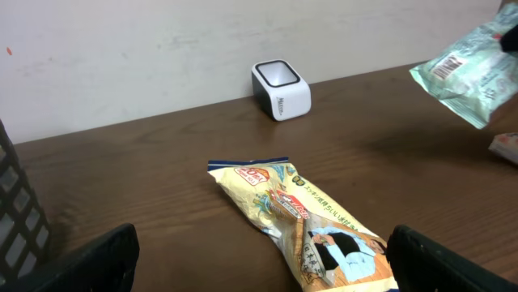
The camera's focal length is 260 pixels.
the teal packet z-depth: 244 millimetres
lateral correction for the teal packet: Right
